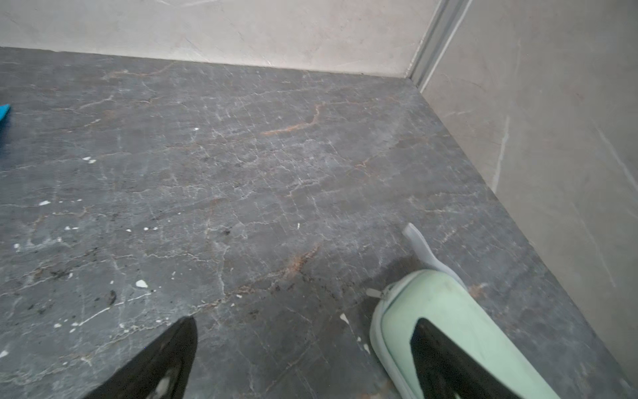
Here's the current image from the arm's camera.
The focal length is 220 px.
Q: I want to know how far point [463, 67] is from the camera. Measure in inches. Answer in JSON.
A: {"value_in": 15.1}
Q: How far back from the lens is point [265, 21]? Measure in inches. Answer in JSON.
A: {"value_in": 14.6}
Q: More than 5 in between the camera and point [67, 92]? Answer in JSON.
A: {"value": true}
Q: is point [222, 117] nearer to camera compared to point [459, 133]
Answer in JSON.
A: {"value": true}
Q: Out of point [340, 202] and point [257, 319], which is closer in? Answer in JSON.
A: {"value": "point [257, 319]"}
